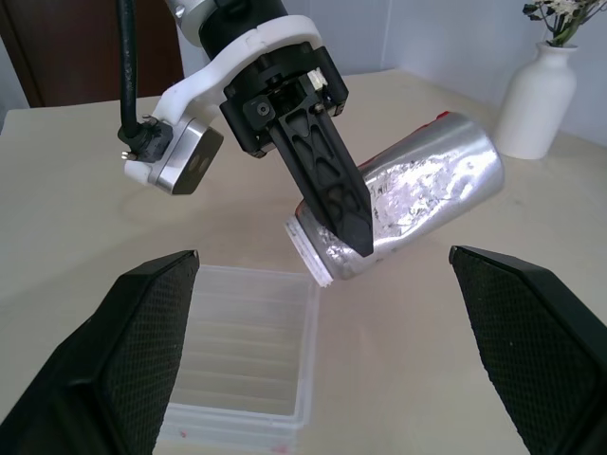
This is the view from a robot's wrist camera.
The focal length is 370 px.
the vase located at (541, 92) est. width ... 7.9 cm
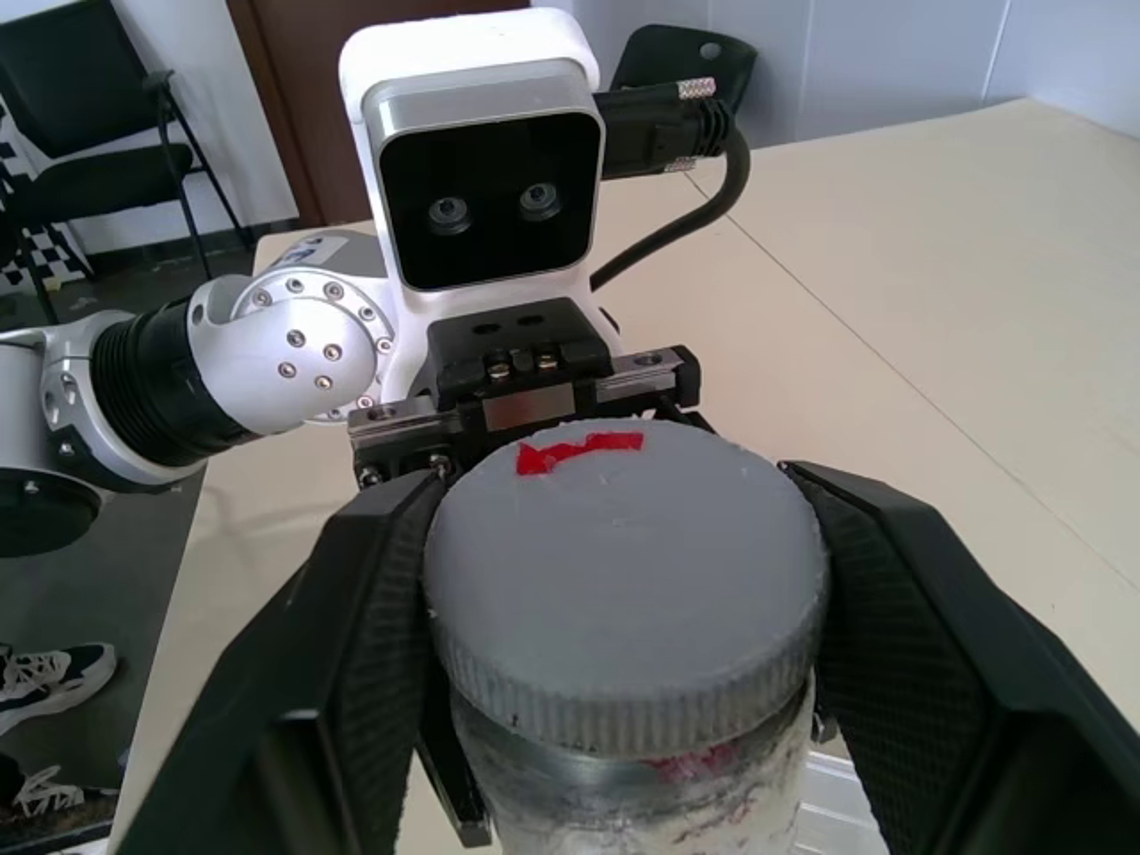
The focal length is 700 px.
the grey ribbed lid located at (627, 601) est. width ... 4.4 cm
